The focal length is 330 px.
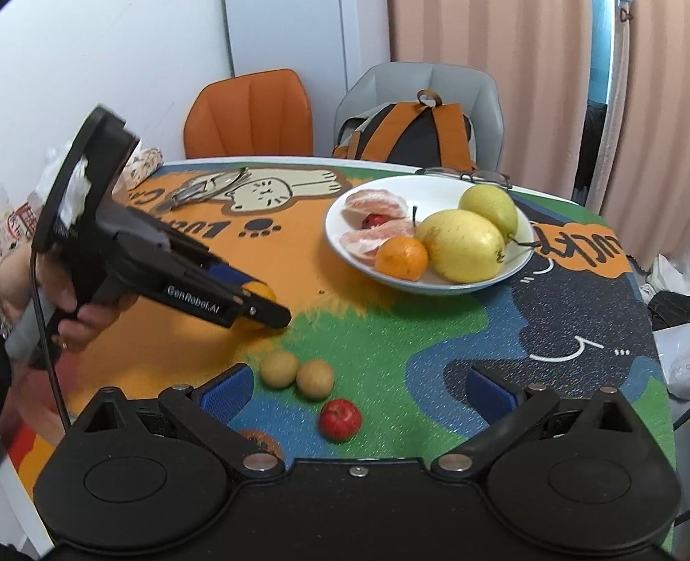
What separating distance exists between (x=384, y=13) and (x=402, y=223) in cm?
132.8

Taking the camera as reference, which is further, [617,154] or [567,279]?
[617,154]

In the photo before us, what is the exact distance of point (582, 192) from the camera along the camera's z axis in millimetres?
1312

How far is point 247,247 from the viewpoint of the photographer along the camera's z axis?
0.366 metres

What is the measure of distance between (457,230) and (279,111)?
1007mm

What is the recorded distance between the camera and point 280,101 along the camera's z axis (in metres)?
1.015

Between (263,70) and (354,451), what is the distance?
1.294 m

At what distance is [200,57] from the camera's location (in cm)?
94.8

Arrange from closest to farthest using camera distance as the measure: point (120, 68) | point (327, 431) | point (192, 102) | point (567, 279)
point (327, 431), point (567, 279), point (120, 68), point (192, 102)

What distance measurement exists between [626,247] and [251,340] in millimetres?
1871

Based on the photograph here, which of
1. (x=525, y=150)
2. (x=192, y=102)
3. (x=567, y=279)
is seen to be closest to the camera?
(x=567, y=279)

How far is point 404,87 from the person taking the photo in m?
0.796

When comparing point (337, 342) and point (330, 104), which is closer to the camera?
point (337, 342)

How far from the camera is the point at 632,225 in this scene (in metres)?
1.190

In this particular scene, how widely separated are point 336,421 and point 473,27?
154.2cm

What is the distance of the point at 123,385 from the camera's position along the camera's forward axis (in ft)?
0.744

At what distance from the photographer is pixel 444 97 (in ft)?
2.459

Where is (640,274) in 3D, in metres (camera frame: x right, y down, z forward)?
(1.606, -0.045, 1.264)

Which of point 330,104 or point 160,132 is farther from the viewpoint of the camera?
point 330,104

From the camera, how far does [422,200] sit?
378 millimetres

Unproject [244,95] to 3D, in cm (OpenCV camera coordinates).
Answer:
(-37.1, -67.4, 103.4)

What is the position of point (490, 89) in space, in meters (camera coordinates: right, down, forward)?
(0.357, -0.481, 0.669)

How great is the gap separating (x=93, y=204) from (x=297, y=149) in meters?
1.017
